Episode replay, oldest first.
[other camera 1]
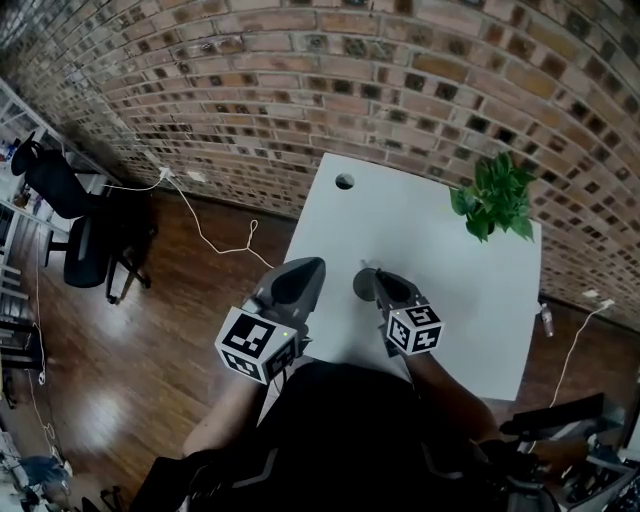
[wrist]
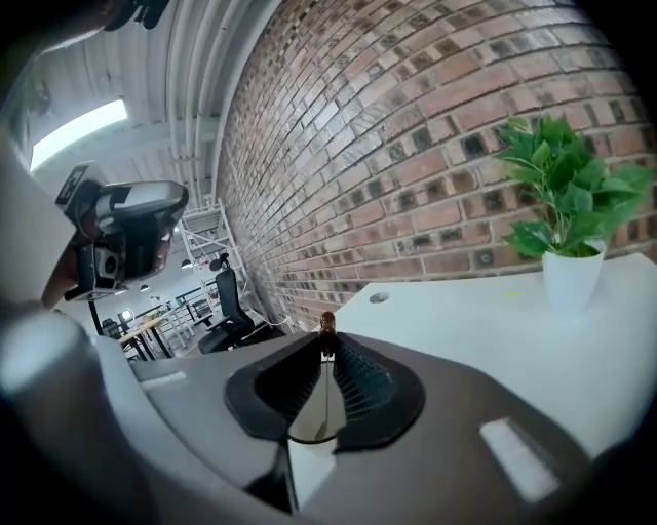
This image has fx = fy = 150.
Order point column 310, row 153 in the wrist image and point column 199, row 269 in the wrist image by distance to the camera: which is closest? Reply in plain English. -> Point column 310, row 153 in the wrist image is the nearer one.
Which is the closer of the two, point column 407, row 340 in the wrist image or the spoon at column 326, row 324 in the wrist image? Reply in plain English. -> The spoon at column 326, row 324 in the wrist image sits closer.
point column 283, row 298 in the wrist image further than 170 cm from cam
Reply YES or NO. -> NO.
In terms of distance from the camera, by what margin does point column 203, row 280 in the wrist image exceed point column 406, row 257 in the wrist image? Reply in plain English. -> by 129.5 cm
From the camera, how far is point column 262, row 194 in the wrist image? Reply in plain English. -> Its depth is about 90.7 cm.
